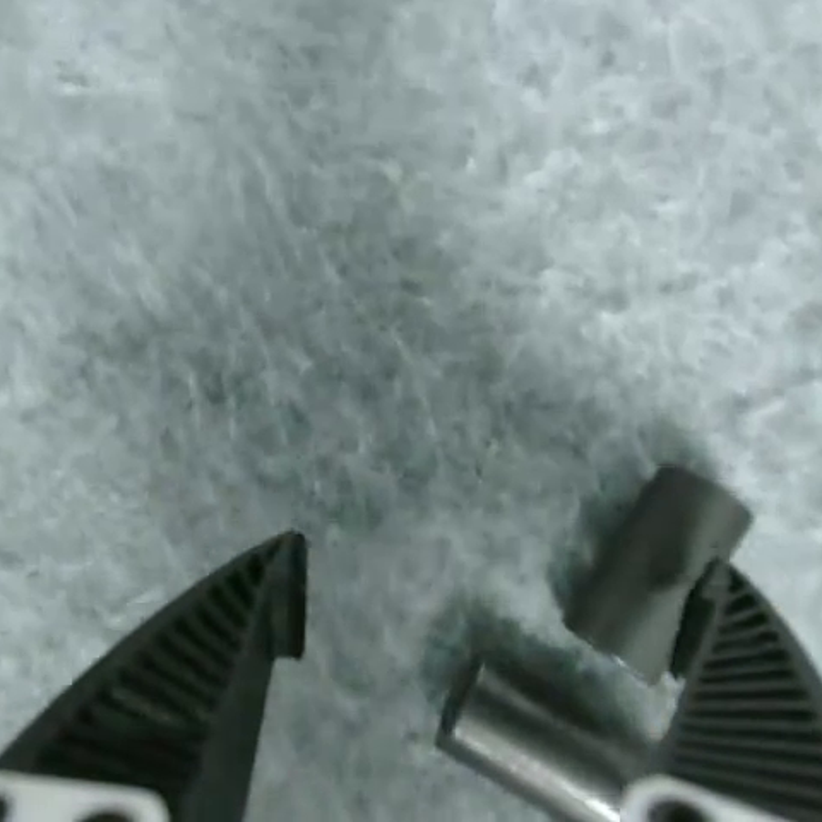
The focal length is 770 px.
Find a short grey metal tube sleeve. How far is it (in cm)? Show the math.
Pixel: (653, 562)
Edge pixels: (609, 653), (706, 478)
Apparent size = √((706 - 609)² + (653 - 478)²) = 200 px
Physical size ≈ 3.4 cm
Distance = focal length × physical size / apparent size = 770 × 3.4 / 200 = 13.1 cm
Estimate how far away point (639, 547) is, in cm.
13.1
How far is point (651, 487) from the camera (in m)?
0.135
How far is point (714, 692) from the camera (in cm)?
9.2
